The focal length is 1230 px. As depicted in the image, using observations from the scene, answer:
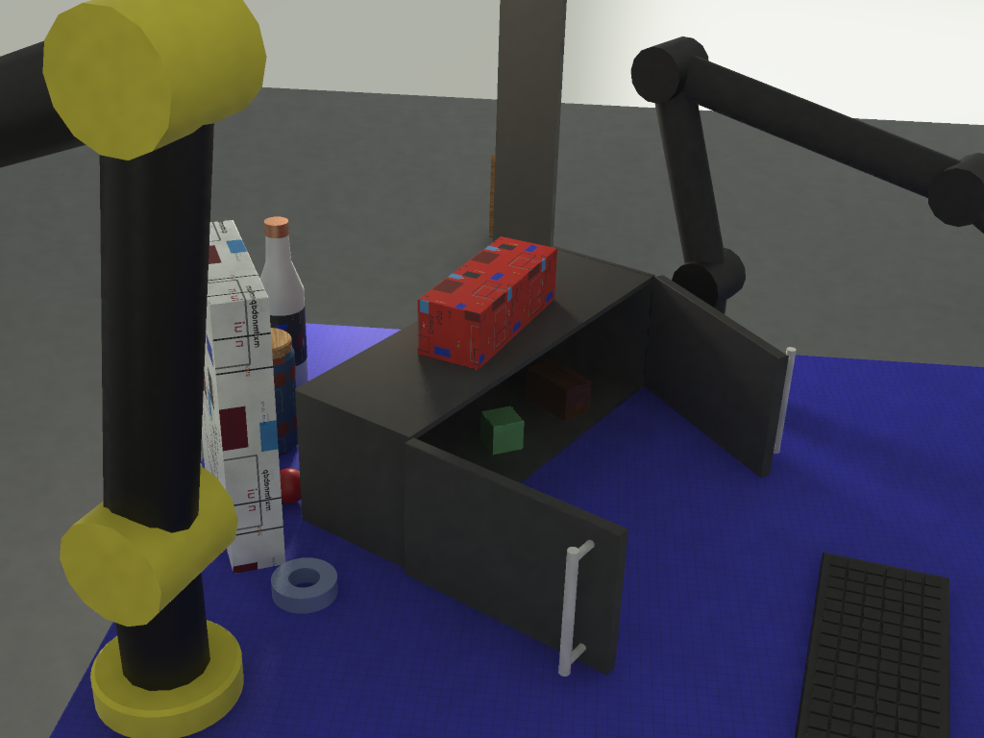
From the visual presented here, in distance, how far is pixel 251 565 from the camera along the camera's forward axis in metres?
1.285

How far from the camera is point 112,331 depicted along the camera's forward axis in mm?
909

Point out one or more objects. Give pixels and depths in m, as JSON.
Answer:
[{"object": "keyboard", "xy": [876, 653], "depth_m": 1.176}]

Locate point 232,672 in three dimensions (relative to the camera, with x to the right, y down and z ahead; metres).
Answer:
(-0.232, 0.271, 1.104)

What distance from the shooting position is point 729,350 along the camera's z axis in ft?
4.824

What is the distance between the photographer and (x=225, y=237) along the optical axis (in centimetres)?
127.5

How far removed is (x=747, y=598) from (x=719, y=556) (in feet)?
0.235

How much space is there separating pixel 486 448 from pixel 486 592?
0.308 meters

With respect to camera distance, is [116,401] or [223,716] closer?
[116,401]

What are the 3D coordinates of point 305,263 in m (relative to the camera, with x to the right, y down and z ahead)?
(-0.628, -0.354, 4.151)

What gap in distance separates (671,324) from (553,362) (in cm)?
16.0

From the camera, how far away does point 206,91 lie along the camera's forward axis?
2.657 ft

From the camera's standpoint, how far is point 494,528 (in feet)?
3.863

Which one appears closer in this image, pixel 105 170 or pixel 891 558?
pixel 105 170

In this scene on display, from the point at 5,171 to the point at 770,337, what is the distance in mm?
3053

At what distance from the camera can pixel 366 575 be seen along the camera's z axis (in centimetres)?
128.8

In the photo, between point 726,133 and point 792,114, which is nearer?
point 792,114

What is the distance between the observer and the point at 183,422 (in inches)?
37.70
